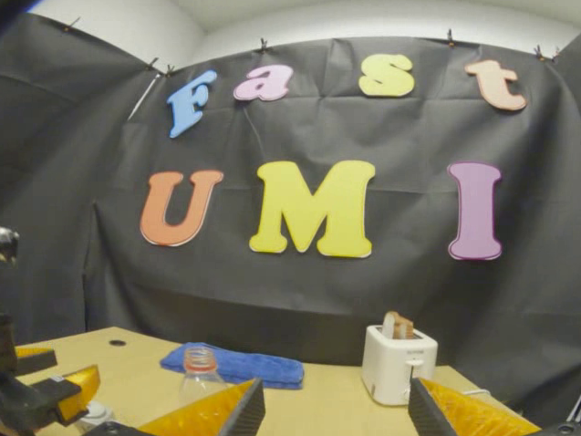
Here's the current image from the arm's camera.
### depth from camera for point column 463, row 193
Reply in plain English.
Looking through the camera, point column 463, row 193 is about 70.6 cm away.

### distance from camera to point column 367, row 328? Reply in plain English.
In camera coordinates, point column 367, row 328 has a depth of 65.8 cm.

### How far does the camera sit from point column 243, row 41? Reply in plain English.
Point column 243, row 41 appears at a camera distance of 144.8 cm.

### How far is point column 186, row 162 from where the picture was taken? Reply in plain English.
The camera sees point column 186, row 162 at a depth of 110.9 cm.

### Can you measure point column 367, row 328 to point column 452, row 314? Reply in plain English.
In the real scene, point column 367, row 328 and point column 452, row 314 are separated by 25.0 cm, point to point.

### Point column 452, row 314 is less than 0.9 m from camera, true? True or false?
True.

